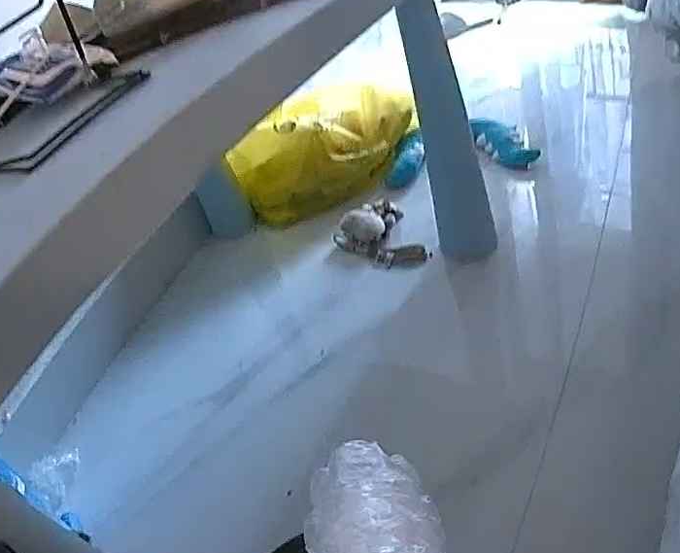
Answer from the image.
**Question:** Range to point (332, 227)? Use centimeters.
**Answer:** 102 cm

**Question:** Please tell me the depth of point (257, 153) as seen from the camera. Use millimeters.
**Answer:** 1022 mm

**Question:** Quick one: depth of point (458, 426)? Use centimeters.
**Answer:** 65 cm

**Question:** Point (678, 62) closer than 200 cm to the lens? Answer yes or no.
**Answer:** Yes

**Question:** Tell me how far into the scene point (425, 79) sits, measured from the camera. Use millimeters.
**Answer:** 718 mm

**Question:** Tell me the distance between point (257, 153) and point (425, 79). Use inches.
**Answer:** 15 in

